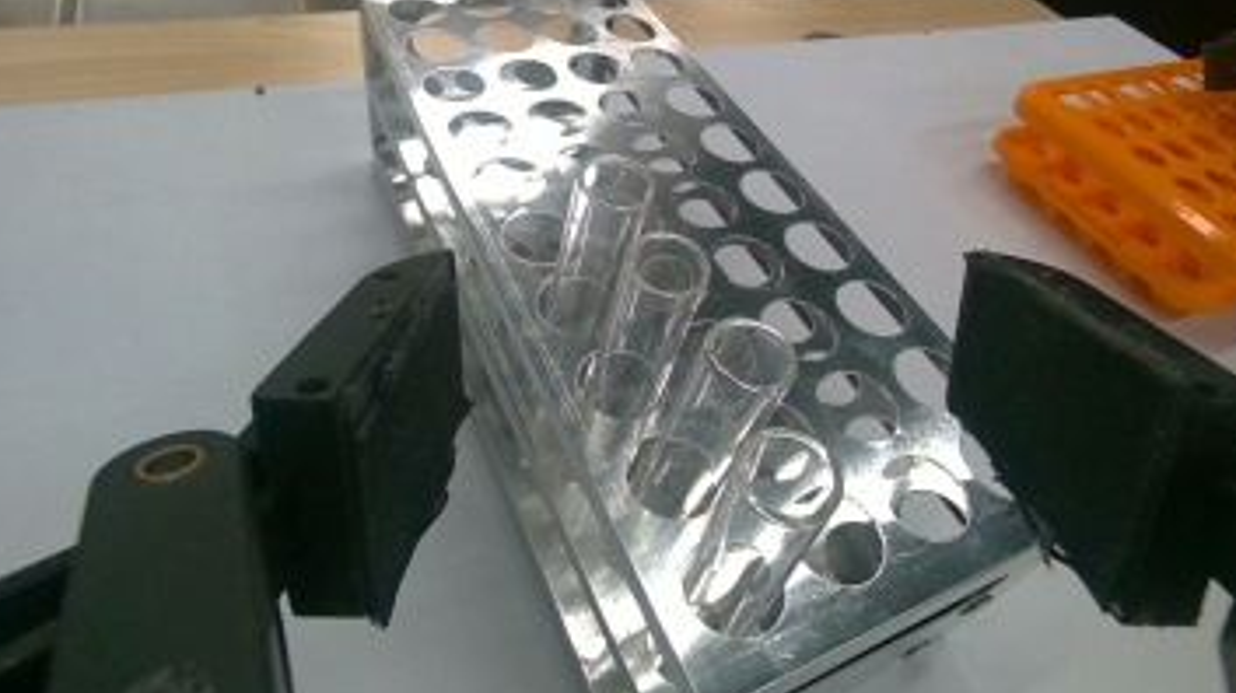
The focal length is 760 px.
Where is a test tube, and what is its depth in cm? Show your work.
Position in the image: (775, 502)
Opposite edges: (716, 510), (804, 554)
Size in the image = sqrt((804 - 716)^2 + (554 - 510)^2) = 98 px
Physical size ≈ 1.8 cm
Distance from the camera = focal length * physical size / size in the image = 760 * 1.8 / 98 = 14.0 cm
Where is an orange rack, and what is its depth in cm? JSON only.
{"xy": [1209, 183], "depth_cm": 32.1}
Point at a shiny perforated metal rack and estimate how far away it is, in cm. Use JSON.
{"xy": [530, 75], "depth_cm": 23.9}
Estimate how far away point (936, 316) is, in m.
0.30
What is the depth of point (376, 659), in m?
0.18
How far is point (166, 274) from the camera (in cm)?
25.3
